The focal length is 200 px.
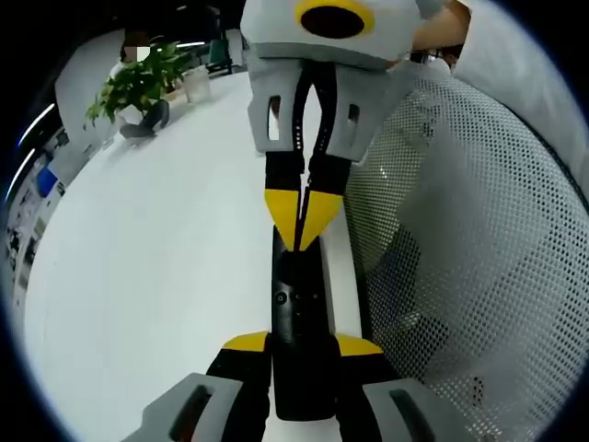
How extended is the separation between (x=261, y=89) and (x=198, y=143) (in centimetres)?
29.2

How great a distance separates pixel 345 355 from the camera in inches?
3.23

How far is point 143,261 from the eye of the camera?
0.534 ft

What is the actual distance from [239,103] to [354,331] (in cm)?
57.7

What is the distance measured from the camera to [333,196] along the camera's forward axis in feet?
0.415

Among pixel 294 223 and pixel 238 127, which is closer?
pixel 294 223

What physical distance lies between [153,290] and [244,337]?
128 mm

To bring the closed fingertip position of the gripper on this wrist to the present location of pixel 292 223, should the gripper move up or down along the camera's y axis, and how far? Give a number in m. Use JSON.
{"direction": "up", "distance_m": 0.059}

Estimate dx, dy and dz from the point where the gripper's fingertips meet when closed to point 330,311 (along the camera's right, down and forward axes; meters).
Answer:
(0.022, 0.007, 0.014)

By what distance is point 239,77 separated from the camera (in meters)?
0.776

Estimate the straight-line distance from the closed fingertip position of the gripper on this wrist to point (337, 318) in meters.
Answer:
0.033

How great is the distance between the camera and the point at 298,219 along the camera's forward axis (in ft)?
0.464

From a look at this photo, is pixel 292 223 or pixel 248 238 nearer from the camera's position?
pixel 292 223

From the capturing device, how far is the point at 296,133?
11.0 cm

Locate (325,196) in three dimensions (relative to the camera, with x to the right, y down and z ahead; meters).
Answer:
(0.013, -0.026, 0.126)

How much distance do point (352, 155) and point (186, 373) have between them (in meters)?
0.207

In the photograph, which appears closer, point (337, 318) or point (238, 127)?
point (337, 318)

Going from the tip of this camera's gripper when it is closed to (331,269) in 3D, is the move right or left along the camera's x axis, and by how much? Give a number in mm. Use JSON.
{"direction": "right", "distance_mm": 25}

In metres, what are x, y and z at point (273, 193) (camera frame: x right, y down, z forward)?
(-0.020, -0.027, 0.124)

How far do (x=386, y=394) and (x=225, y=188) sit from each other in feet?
0.801

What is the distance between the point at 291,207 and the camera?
13.0cm

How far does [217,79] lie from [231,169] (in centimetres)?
120.8

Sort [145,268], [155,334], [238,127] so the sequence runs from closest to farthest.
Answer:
[155,334]
[145,268]
[238,127]

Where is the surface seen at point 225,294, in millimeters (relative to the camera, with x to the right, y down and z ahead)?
(-67, 49, 149)

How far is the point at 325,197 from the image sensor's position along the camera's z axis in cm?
12.7

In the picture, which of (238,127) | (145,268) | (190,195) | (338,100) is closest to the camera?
(338,100)

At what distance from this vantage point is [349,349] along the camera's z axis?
0.289 feet
